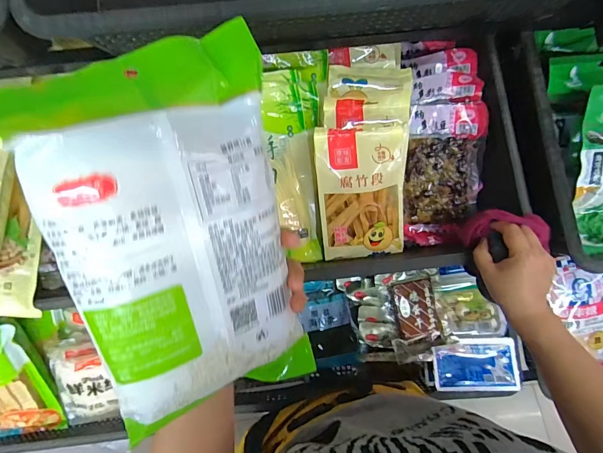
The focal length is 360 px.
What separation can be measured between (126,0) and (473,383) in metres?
0.780

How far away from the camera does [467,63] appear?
0.569m

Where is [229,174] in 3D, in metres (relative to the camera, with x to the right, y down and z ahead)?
(-0.042, -0.031, 0.212)

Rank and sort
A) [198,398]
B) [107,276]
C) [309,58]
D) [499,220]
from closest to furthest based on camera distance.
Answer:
[107,276] < [198,398] < [499,220] < [309,58]

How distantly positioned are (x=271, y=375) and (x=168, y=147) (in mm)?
212

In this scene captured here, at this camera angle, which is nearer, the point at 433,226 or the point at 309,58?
the point at 309,58

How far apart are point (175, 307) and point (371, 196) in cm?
36.2

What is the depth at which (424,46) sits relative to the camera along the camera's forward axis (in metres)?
0.600

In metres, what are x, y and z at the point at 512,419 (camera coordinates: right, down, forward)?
(0.423, 0.387, 0.730)

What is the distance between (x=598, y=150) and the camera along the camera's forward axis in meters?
0.490

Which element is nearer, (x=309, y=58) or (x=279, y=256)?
(x=279, y=256)

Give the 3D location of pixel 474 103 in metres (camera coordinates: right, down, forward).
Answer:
(0.264, -0.187, 0.554)

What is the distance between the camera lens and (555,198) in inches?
19.89

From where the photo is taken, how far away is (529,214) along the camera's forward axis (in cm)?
49.8

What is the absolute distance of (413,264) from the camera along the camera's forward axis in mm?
503

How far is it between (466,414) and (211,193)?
0.304 m

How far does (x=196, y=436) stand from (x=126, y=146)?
0.270m

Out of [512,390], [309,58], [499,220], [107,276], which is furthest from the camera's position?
[512,390]

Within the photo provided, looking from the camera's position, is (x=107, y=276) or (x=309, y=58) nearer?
(x=107, y=276)

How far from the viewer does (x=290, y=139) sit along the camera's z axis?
1.784ft

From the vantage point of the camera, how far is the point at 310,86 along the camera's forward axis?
21.17 inches

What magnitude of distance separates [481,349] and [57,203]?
27.90 inches

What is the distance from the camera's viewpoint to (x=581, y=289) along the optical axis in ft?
2.274
